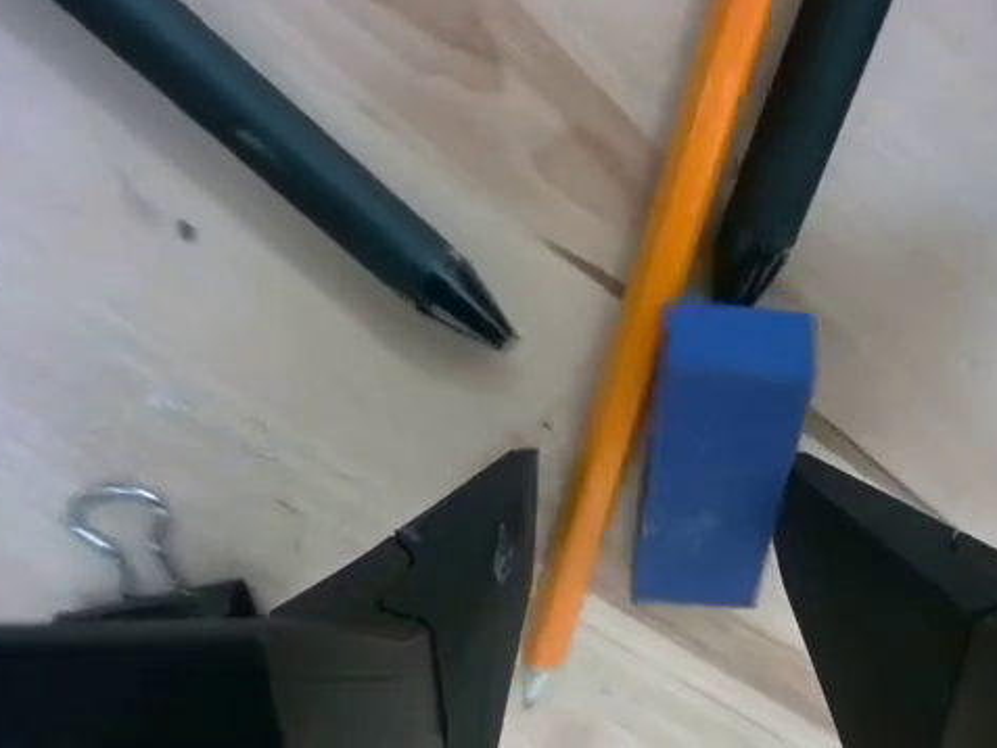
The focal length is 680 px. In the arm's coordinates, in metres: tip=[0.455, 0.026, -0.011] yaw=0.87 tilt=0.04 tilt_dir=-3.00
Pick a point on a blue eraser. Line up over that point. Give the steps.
Blue eraser: at (713, 456)
Going straight down, the gripper lands at: (668, 487)
Offset right in the picture: about 0.005 m
Offset up in the picture: about 0.012 m
Picture right, in the arm's axes = (cos(yaw), sin(yaw)) = (cos(0.87), sin(0.87)) = (0.645, 0.764)
Picture up, in the arm's axes = (-sin(yaw), cos(yaw)) = (-0.764, 0.645)
Move = offset right * picture right + offset up * picture up = 0.005 * (0.645, 0.764) + 0.012 * (-0.764, 0.645) = (-0.006, 0.012) m
Target = tip + move = (0.455, 0.026) + (-0.006, 0.012) = (0.449, 0.038) m
Length of the move = sqrt((-0.006)^2 + 0.012^2) = 0.013 m
Lined up to begin with (within 0.02 m)? 0.013 < 0.02, so yes
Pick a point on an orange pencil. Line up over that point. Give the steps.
Orange pencil: at (657, 289)
Going straight down, the gripper lands at: (668, 487)
Offset right in the picture: about -0.003 m
Offset up in the picture: about 0.033 m
Picture right, in the arm's axes = (cos(yaw), sin(yaw)) = (cos(0.87), sin(0.87)) = (0.645, 0.764)
Picture up, in the arm's axes = (-sin(yaw), cos(yaw)) = (-0.764, 0.645)
Move = offset right * picture right + offset up * picture up = -0.003 * (0.645, 0.764) + 0.033 * (-0.764, 0.645) = (-0.027, 0.019) m
Target = tip + move = (0.455, 0.026) + (-0.027, 0.019) = (0.428, 0.045) m
Length of the move = sqrt((-0.027)^2 + 0.019^2) = 0.033 m
Lined up to begin with (within 0.02 m)? 0.033 >= 0.02, so no
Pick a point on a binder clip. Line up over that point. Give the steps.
Binder clip: at (134, 561)
Going straight down, the gripper lands at: (668, 487)
Offset right in the picture: about -0.088 m
Offset up in the picture: about -0.012 m
Picture right, in the arm's axes = (cos(yaw), sin(yaw)) = (cos(0.87), sin(0.87)) = (0.645, 0.764)
Picture up, in the arm's axes = (-sin(yaw), cos(yaw)) = (-0.764, 0.645)
Move = offset right * picture right + offset up * picture up = -0.088 * (0.645, 0.764) + (-0.012) * (-0.764, 0.645) = (-0.048, -0.075) m
Target = tip + move = (0.455, 0.026) + (-0.048, -0.075) = (0.407, -0.049) m
Length of the move = sqrt((-0.048)^2 + (-0.075)^2) = 0.089 m
Lined up to begin with (within 0.02 m)? 0.089 >= 0.02, so no
